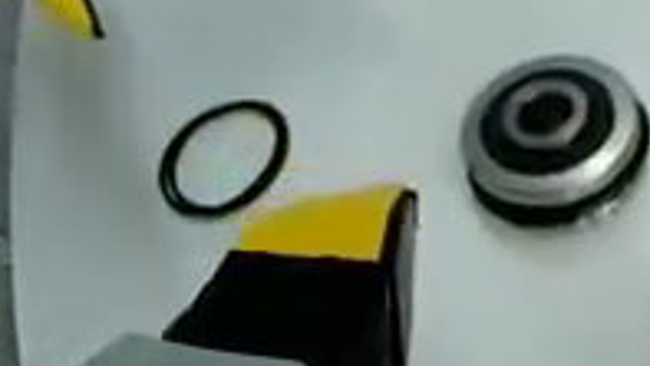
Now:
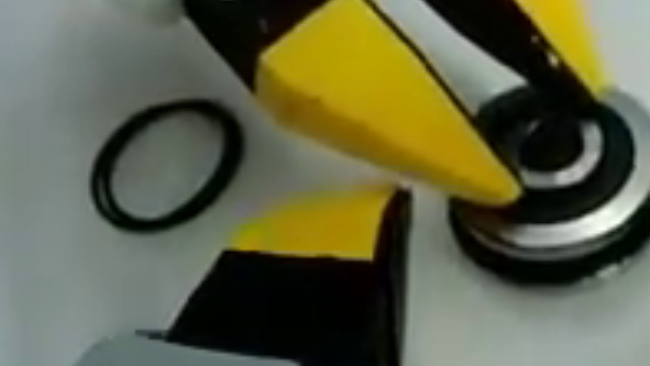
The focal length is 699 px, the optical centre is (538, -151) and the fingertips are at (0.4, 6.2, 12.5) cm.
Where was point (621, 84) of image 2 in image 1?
[602, 59]
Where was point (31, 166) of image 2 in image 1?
[101, 165]
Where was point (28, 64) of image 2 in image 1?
[86, 73]
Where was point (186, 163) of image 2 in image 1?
[243, 154]
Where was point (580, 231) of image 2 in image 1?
[573, 178]
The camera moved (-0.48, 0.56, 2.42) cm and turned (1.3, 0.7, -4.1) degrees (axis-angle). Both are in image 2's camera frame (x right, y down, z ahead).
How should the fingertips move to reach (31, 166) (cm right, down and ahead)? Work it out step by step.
In image 1: (101, 165)
Lens distortion: too large to triangulate
Estimated depth ≈ 14.5 cm
Right of the camera ≈ -14.5 cm
Down from the camera ≈ 9.0 cm
Offset = (right, down, depth) − fingertips = (-14.5, 9.0, 14.5) − (0.4, 6.2, 12.5) = (-14.9, 2.8, 2.0) cm
If I closed now, would that point be between the fingertips? no
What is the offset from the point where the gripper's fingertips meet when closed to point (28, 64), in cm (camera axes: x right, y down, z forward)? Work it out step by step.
In image 1: (86, 73)
Lens distortion: too large to triangulate
Estimated depth ≈ 18.6 cm
Right of the camera ≈ -17.7 cm
Down from the camera ≈ 7.4 cm
Offset = (right, down, depth) − fingertips = (-17.7, 7.4, 18.6) − (0.4, 6.2, 12.5) = (-18.1, 1.2, 6.1) cm
If I closed now, would that point be between the fingertips? no
